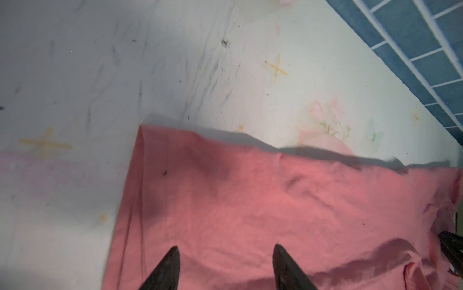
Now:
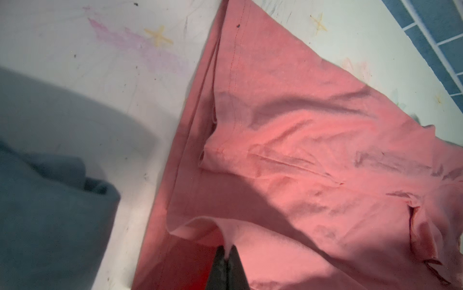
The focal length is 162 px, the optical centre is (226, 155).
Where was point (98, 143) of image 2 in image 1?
out of view
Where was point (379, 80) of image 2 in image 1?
[353, 114]
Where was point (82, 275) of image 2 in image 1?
out of view
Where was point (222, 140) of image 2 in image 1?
hidden
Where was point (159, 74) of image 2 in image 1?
[53, 195]
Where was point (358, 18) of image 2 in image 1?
[323, 51]
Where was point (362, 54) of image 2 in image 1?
[331, 90]
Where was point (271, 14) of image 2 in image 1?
[214, 72]
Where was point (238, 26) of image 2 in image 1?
moved
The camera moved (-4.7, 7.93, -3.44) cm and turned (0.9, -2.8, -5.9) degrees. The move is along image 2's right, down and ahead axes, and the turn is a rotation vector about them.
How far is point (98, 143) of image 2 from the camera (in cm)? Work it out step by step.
Match in image 1: out of view, so can't triangulate
Depth by eye ≈ 12.6 cm
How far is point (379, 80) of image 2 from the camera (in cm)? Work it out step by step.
Match in image 1: (353, 114)
Lens distortion: small, but non-square pixels can throw off triangulation
Depth by eye ≈ 25.8 cm
